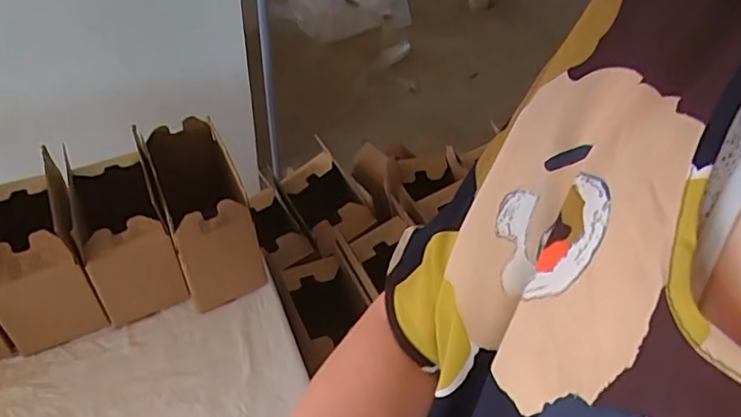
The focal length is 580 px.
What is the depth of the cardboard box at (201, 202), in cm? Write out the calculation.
Opposite edges: (165, 125), (228, 303)
Actual size: about 27.2 cm
Apparent size = sqrt((228 - 165)^2 + (303 - 125)^2) = 189 px
Distance = focal length * actual size / apparent size = 580 * 27.2 / 189 = 83.5 cm
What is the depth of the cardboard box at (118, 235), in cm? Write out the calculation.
Opposite edges: (62, 146), (126, 324)
Actual size: about 26.6 cm
Apparent size = sqrt((126 - 62)^2 + (324 - 146)^2) = 189 px
Distance = focal length * actual size / apparent size = 580 * 26.6 / 189 = 81.6 cm
